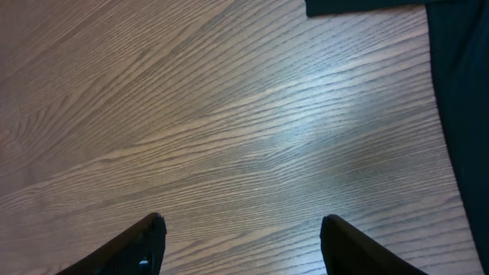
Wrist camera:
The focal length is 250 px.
What is the depth gap between the gripper fingertips and the black cloth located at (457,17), along the approach direction only in millimeters?
about 176 millimeters
The black cloth is to the right of the end effector, true? Reply YES or NO.
YES
